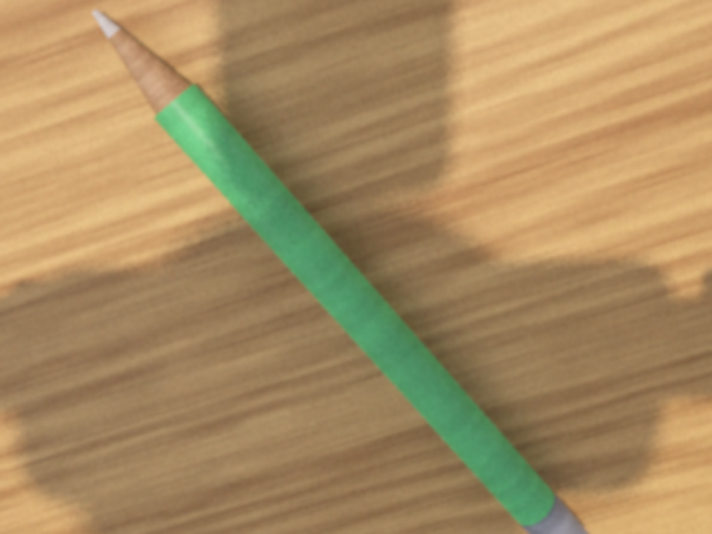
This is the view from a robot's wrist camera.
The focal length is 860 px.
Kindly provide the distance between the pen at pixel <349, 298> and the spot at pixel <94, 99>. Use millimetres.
52 millimetres.
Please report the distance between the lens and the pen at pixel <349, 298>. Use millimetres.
141 millimetres.
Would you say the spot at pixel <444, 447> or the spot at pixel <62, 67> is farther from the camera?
The spot at pixel <444, 447>.
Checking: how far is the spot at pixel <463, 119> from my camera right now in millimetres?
139 millimetres.
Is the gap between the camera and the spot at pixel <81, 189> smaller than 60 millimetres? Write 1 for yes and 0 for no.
0
